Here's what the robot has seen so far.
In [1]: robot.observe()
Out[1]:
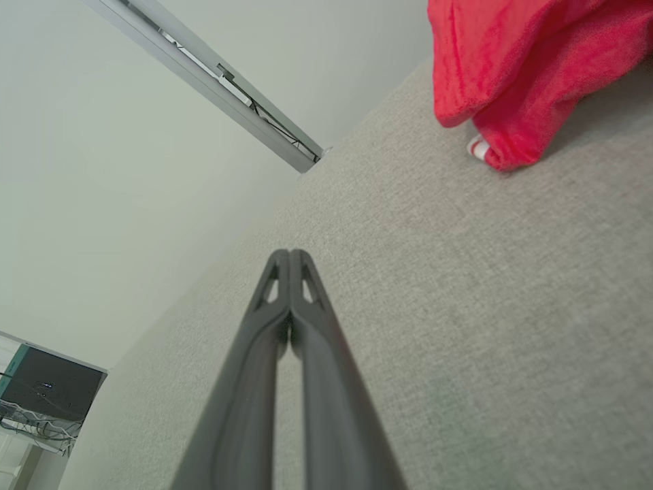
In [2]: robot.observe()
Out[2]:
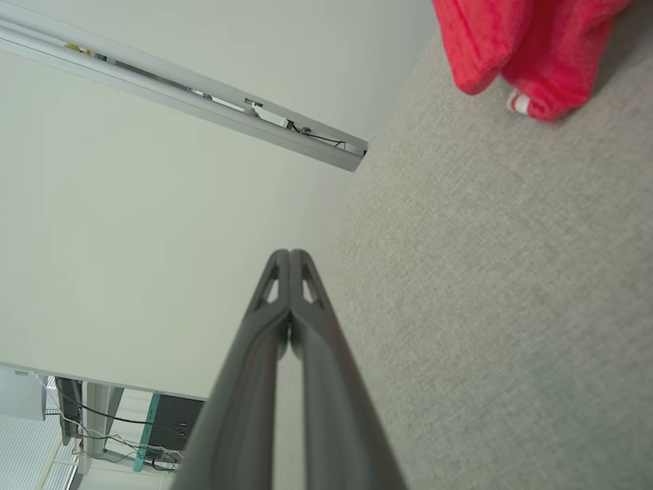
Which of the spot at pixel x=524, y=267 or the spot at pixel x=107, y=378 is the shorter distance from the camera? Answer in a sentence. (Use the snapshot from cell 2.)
The closer one is the spot at pixel x=524, y=267.
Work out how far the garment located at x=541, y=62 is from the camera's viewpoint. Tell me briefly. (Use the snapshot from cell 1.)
Approximately 15.1 centimeters.
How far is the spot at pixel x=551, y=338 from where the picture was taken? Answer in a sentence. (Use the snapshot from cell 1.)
That's 13.2 centimeters.
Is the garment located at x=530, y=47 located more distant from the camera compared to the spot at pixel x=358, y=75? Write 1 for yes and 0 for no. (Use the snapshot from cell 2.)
0
